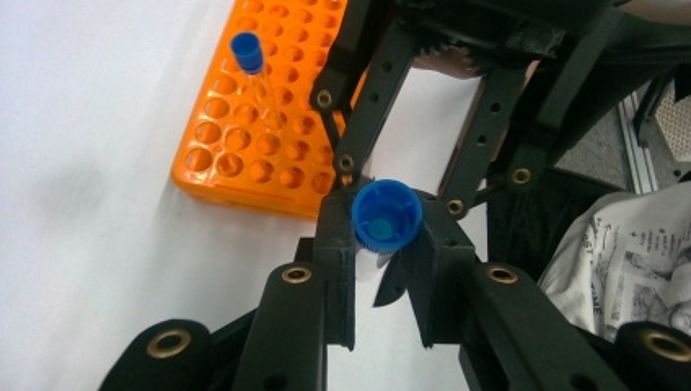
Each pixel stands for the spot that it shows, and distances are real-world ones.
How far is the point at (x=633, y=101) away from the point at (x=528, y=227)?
approximately 1242 millimetres
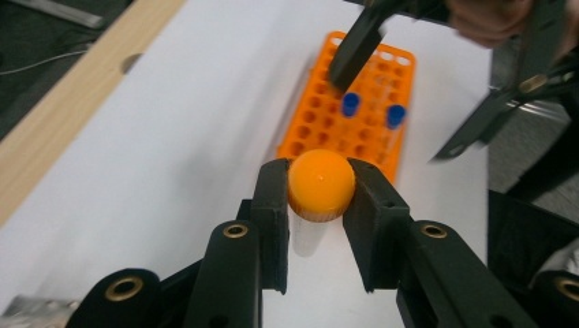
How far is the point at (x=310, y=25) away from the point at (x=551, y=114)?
approximately 1381 millimetres
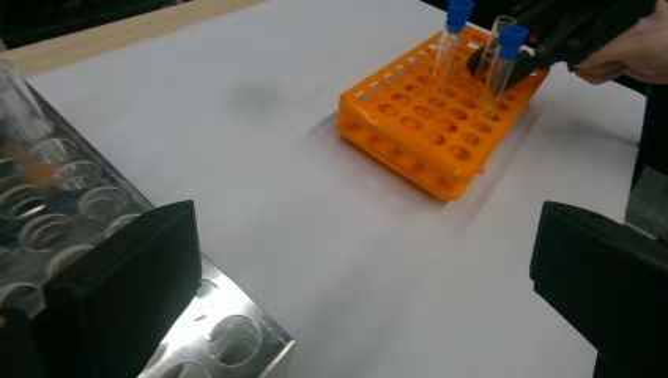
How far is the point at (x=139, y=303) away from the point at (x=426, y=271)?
approximately 212 millimetres
